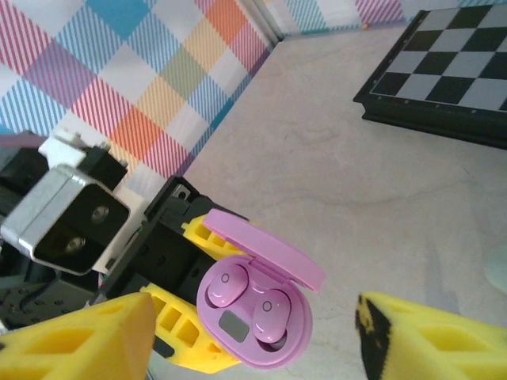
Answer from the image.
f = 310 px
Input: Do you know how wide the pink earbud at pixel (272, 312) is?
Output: 1.5 centimeters
